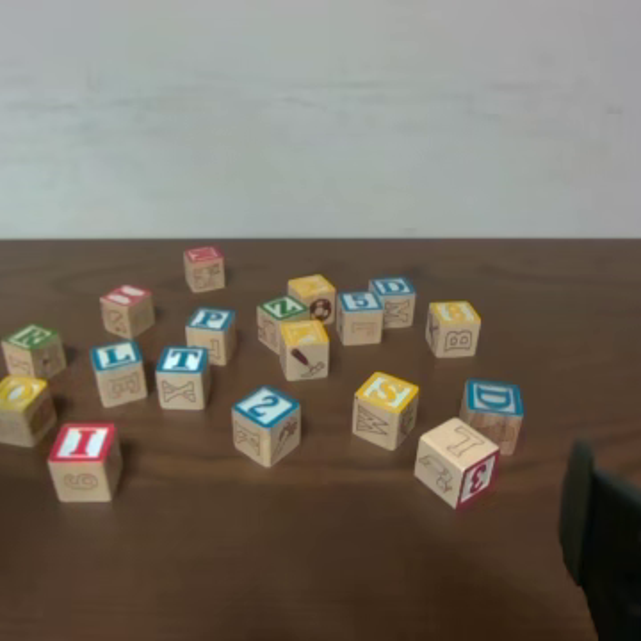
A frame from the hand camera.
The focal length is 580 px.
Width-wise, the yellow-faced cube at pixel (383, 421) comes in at 1.5in.
